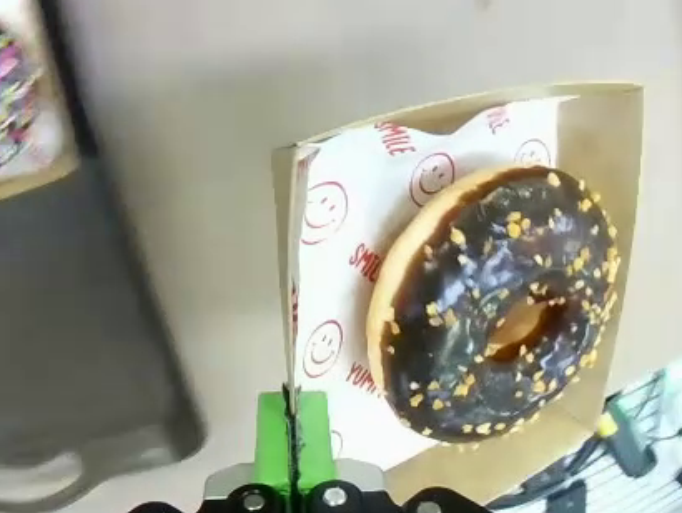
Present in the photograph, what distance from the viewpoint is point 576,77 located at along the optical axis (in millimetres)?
407

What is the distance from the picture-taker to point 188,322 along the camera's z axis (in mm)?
382

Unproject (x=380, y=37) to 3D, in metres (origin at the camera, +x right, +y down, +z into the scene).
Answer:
(0.026, -0.135, 0.355)

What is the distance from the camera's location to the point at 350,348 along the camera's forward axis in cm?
17.2

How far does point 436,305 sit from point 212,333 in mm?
260

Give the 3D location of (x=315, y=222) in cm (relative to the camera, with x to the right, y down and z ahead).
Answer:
(-0.6, -0.9, 15.0)

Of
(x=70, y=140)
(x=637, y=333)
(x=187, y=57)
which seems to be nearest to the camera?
(x=70, y=140)

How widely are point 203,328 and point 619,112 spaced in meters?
0.29

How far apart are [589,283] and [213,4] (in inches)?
10.29

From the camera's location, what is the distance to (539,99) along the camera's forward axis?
0.18 metres

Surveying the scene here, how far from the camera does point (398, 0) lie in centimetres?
35.1

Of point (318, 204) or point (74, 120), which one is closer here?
point (318, 204)

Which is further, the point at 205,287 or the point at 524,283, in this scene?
the point at 205,287

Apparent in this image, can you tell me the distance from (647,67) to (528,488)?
0.54 m

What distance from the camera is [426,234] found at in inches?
6.21

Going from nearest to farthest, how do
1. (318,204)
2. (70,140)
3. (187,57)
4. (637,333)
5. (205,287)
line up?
(318,204)
(70,140)
(187,57)
(205,287)
(637,333)

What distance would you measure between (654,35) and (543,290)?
35.3cm

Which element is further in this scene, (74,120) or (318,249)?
(74,120)

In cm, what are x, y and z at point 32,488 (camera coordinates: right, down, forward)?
(-22.4, 17.4, 38.1)

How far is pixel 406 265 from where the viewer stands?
0.16m

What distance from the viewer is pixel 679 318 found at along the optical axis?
0.51m

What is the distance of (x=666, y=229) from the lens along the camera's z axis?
0.47m

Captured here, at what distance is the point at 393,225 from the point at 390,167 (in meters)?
0.02
